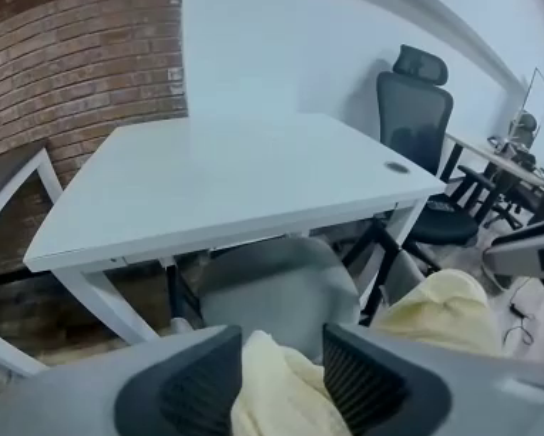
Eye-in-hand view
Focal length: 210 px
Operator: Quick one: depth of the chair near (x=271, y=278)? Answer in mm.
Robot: The depth is 587 millimeters.
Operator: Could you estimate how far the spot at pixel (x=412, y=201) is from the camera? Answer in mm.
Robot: 458 millimeters or so.
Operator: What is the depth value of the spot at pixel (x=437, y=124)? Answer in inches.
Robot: I'd estimate 38.9 inches.
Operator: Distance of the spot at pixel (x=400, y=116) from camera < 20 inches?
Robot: no
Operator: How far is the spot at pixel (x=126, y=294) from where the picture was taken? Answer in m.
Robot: I'd estimate 1.004 meters.
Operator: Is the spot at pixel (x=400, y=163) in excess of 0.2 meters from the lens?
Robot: yes
